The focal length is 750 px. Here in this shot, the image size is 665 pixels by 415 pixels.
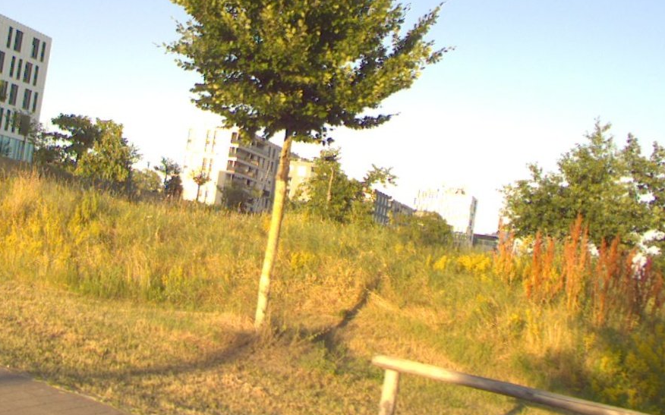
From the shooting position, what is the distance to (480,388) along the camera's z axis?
29.9ft

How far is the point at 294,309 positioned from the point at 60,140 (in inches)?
2663

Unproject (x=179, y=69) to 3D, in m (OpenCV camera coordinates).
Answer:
(-1.85, -1.61, 8.90)

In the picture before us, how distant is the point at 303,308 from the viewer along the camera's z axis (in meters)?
11.0

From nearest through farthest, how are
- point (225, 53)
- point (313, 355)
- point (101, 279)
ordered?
point (225, 53), point (313, 355), point (101, 279)

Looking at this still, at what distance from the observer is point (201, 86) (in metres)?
8.99

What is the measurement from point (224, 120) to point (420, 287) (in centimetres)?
436

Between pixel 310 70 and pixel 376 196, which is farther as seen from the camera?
pixel 376 196

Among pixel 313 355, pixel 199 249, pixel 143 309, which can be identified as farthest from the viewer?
pixel 199 249

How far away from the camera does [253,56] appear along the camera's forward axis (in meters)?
7.96

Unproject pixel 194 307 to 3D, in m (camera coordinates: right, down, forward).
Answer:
(-2.06, 1.44, 11.04)

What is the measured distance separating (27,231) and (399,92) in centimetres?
783

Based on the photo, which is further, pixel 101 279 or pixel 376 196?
pixel 376 196

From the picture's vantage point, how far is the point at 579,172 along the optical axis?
104 feet

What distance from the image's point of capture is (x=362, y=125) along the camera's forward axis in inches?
365

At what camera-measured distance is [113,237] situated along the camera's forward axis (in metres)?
14.7

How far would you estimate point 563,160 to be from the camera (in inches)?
1356

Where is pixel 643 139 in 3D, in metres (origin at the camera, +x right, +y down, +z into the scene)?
(8.85, -1.92, 24.16)

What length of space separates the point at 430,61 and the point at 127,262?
6.37 metres

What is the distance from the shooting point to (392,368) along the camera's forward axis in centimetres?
927

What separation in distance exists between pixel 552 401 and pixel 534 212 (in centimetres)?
2369

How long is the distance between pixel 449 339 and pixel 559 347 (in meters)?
1.28

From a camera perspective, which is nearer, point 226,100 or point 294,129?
point 226,100
